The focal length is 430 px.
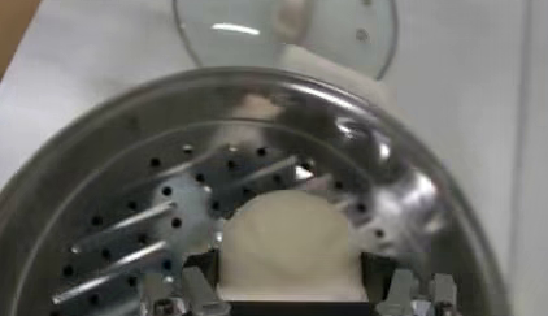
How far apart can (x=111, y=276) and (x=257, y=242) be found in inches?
4.56

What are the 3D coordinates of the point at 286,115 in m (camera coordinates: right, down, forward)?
(0.008, -0.029, 0.294)

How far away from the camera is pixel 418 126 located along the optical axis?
0.52 m

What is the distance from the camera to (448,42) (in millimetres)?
561

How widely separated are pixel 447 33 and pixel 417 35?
0.149 ft

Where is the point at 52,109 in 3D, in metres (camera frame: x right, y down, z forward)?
(-0.232, -0.050, 0.440)

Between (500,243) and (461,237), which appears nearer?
(461,237)

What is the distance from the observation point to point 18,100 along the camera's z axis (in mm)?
436

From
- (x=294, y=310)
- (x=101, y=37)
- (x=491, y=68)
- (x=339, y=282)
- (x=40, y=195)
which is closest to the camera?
(x=294, y=310)

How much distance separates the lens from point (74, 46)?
1.518ft

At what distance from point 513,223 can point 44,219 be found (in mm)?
495

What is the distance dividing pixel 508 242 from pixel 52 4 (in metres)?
0.59

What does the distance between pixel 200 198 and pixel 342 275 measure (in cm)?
12.6

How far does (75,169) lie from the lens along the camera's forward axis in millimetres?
253

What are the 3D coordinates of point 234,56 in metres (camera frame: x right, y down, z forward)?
(-0.046, -0.117, 0.493)

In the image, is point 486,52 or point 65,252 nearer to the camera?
point 65,252

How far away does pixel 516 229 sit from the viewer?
19.79 inches

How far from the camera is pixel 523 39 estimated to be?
0.59 m

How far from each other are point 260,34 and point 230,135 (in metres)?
0.24

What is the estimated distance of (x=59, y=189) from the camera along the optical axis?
25.2 cm

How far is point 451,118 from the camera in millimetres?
530

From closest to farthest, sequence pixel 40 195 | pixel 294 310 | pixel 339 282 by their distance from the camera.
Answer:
1. pixel 294 310
2. pixel 339 282
3. pixel 40 195

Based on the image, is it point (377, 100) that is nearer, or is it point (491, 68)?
point (377, 100)
